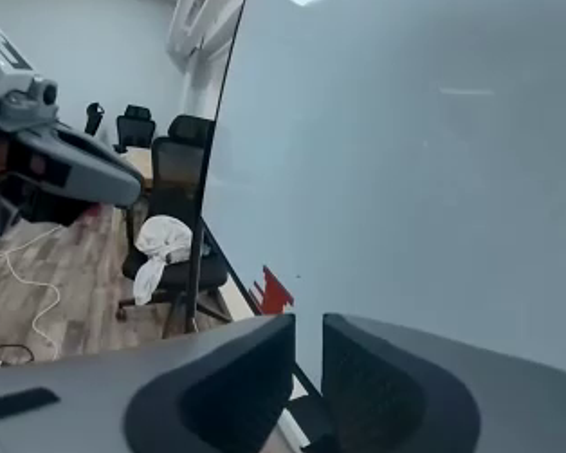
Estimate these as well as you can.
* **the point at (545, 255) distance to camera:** 13 centimetres
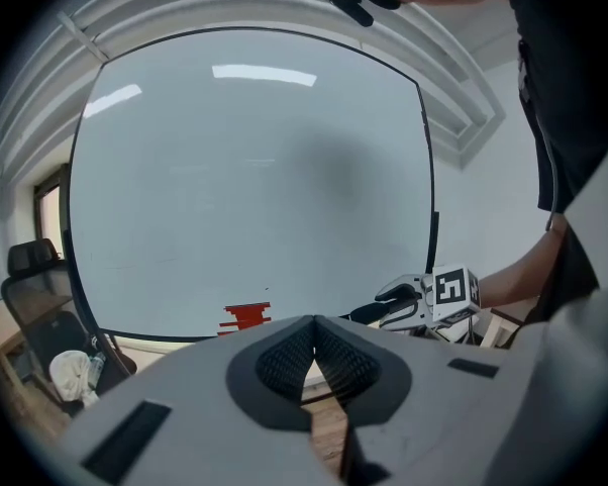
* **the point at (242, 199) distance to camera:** 30 centimetres
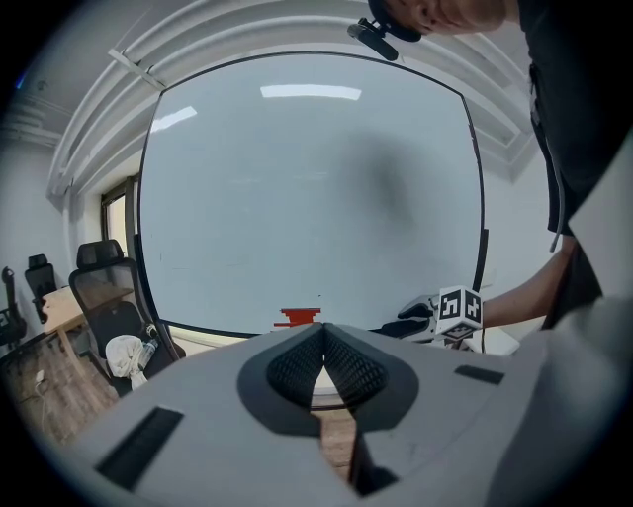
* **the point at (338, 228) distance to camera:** 35 centimetres
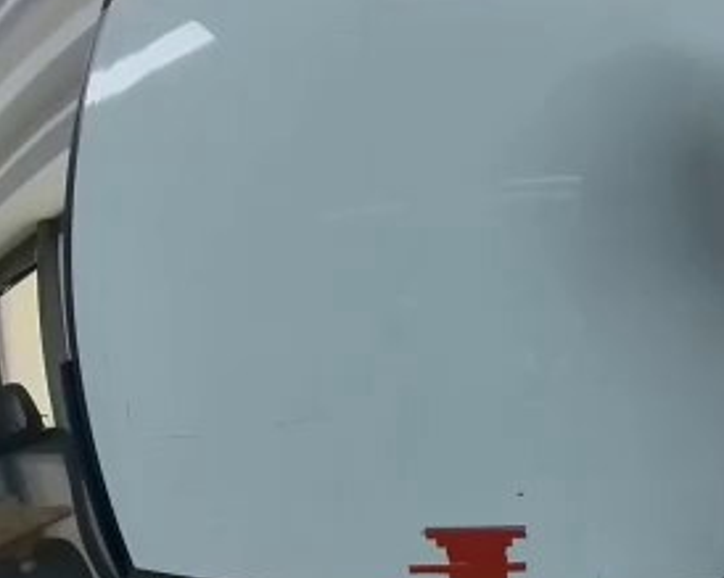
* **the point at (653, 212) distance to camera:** 30 centimetres
